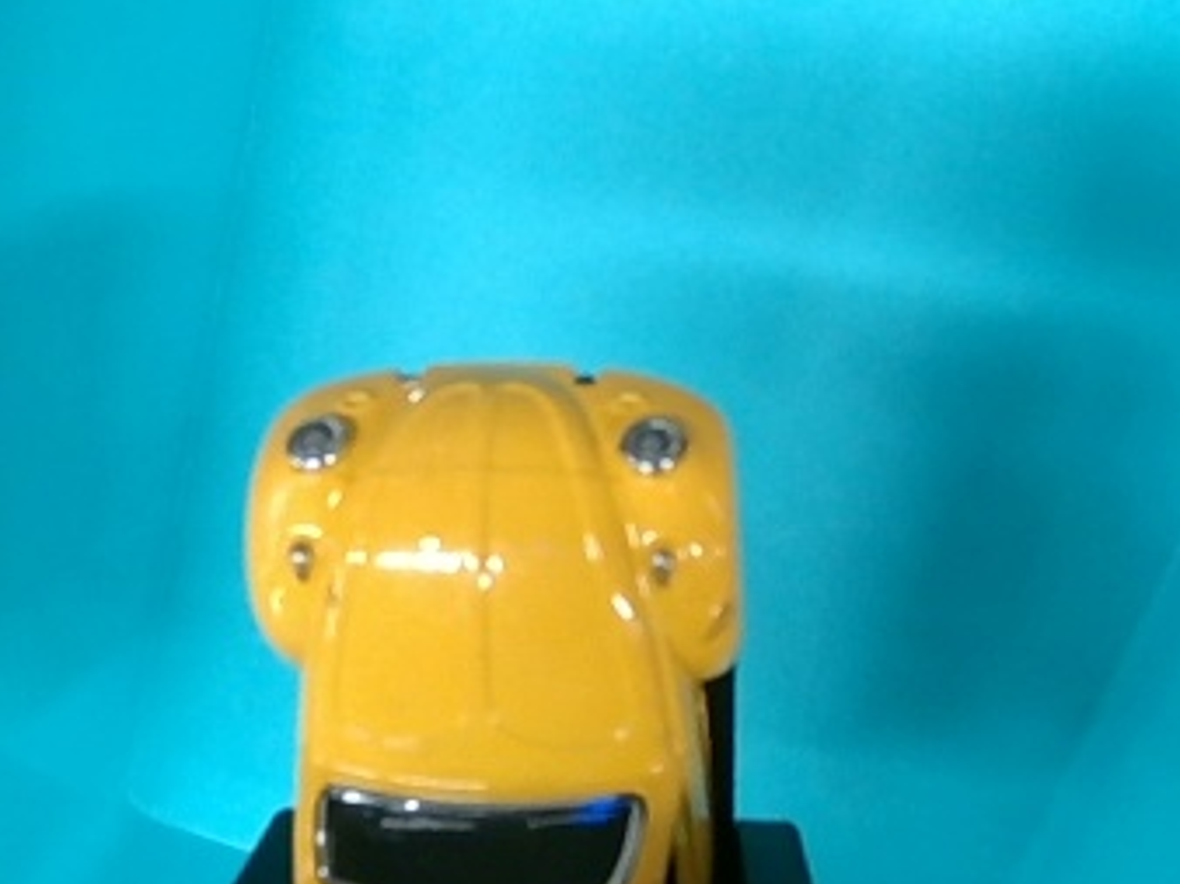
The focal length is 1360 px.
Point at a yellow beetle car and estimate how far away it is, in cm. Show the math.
Pixel: (493, 550)
Endpoints: (298, 805), (717, 805)
Size in pixels = 717 − 298 = 419 px
Actual size ≈ 4.0 cm
Distance = focal length × actual size ÷ size in pixels = 1360 × 4.0 ÷ 419 = 13.0 cm
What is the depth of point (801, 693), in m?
0.319
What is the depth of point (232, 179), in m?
0.282
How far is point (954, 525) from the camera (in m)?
0.300
